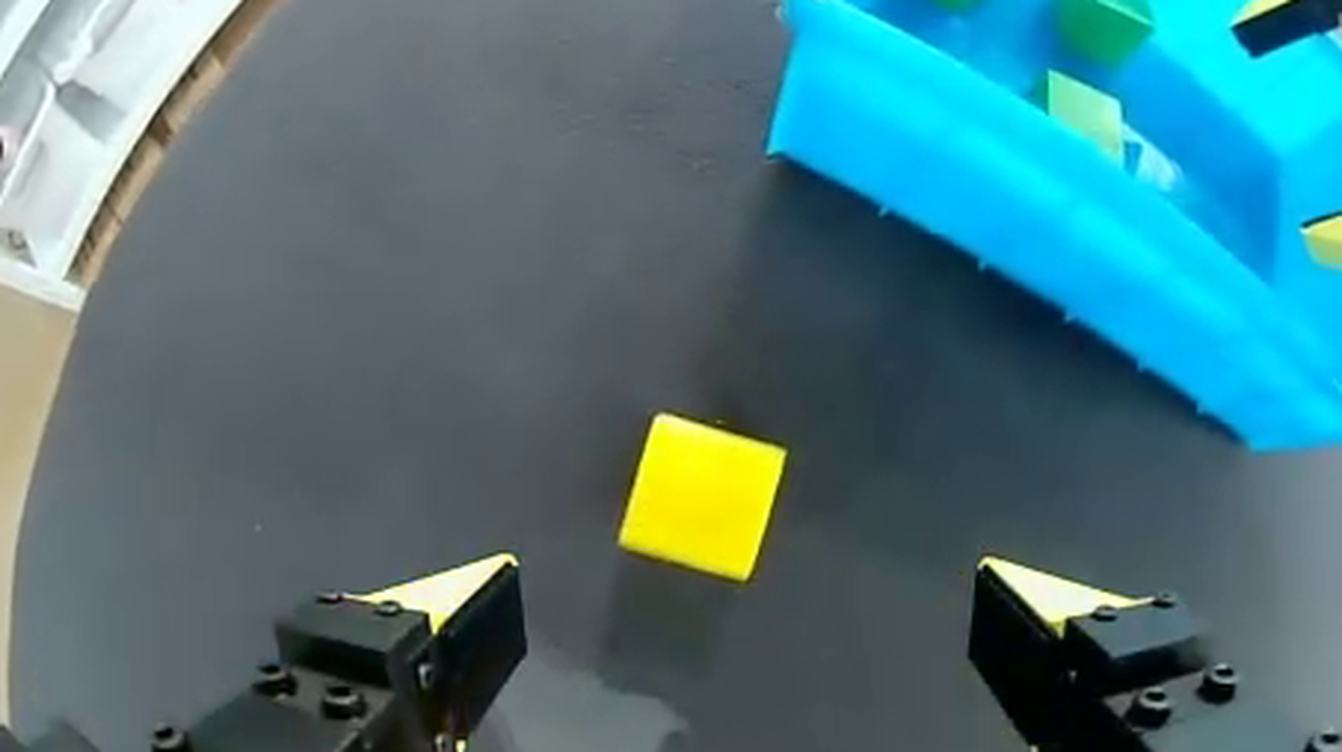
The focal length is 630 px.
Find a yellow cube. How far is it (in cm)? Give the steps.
Position in the image: (703, 495)
Edge pixels: (682, 565), (722, 429)
Span in the image = sqrt((722 - 682)**2 + (565 - 429)**2) = 142 px
Actual span ~ 3.2 cm
Depth = focal length * actual span / span in the image = 630 * 3.2 / 142 = 14.2 cm
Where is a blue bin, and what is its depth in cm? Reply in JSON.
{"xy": [1014, 196], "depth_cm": 14.0}
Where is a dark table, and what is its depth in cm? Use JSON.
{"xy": [362, 211], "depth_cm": 16.7}
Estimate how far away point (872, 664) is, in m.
0.157
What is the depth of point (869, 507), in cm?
16.7
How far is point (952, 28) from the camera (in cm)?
20.1
